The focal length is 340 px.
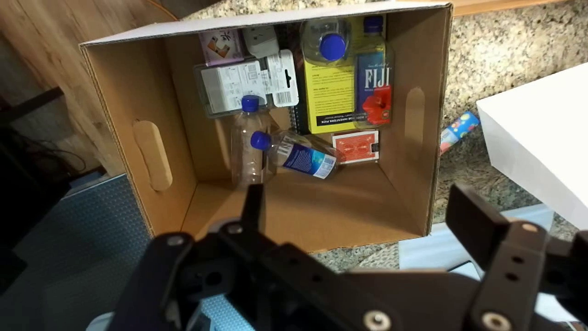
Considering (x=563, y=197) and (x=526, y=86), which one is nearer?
(x=563, y=197)

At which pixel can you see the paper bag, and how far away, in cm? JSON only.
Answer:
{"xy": [544, 133], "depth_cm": 49.3}

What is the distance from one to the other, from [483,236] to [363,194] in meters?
0.479

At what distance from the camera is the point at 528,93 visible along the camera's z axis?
0.599 meters

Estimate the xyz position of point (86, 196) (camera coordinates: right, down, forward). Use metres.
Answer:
(-1.026, 0.145, 1.645)

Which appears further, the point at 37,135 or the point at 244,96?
the point at 37,135

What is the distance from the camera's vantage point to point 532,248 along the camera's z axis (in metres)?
0.106

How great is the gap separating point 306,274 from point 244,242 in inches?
1.16

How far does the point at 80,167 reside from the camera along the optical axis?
5.307ft

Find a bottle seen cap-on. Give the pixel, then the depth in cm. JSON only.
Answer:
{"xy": [324, 43], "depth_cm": 39.3}

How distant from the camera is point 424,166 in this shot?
464 millimetres

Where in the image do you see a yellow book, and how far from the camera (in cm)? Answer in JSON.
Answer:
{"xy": [329, 92], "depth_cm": 60.1}

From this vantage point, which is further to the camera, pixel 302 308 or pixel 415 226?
pixel 415 226

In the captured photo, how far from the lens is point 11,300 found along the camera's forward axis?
189.4 centimetres

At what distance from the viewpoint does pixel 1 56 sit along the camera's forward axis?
137.8 cm

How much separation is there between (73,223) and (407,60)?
6.008 feet

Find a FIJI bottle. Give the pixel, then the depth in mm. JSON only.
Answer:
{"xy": [373, 87], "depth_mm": 535}

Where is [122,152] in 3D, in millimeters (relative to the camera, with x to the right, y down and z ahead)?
(-203, -16, 395)

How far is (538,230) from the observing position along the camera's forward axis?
11.5cm

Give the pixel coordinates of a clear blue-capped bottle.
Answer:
[247, 147]

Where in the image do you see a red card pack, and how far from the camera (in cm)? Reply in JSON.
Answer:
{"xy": [356, 147], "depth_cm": 67.8}

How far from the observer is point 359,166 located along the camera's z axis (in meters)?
0.701

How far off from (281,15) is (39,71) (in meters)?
1.441
